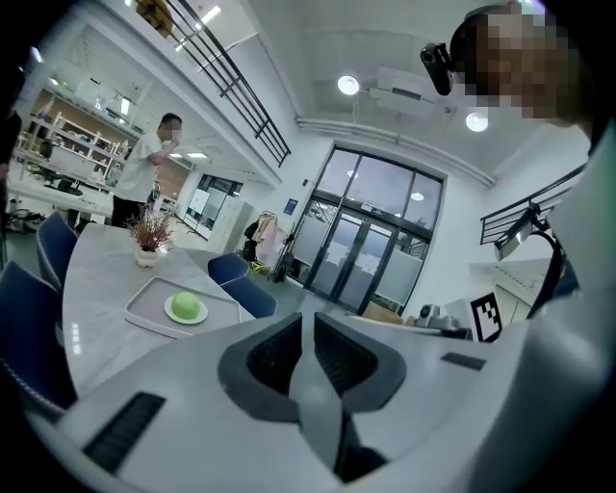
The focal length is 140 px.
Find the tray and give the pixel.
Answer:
[145, 309]

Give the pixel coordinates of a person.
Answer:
(135, 178)

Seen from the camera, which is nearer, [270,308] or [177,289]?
[177,289]

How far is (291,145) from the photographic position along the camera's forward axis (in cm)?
431.1

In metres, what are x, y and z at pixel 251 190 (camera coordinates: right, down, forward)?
(-1.849, -1.848, 4.538)

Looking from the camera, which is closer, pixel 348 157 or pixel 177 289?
pixel 177 289

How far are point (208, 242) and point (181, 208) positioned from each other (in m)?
2.642

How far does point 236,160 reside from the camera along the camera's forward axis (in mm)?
3585

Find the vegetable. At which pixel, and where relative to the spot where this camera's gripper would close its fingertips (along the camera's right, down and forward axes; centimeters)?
(185, 305), offset (-39.5, 13.9, 25.6)

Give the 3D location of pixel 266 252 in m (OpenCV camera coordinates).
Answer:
(-1.050, 0.192, 3.662)

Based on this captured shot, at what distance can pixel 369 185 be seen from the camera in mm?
3831

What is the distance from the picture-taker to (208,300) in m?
0.527

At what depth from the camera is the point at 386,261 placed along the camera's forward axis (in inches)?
136.37

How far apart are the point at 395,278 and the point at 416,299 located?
28.98 inches

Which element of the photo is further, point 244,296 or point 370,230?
point 370,230

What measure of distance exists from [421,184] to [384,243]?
2134mm

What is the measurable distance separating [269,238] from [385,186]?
3536 mm

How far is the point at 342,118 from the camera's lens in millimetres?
3617

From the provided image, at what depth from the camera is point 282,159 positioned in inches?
167.86

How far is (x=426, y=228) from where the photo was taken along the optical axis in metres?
3.239
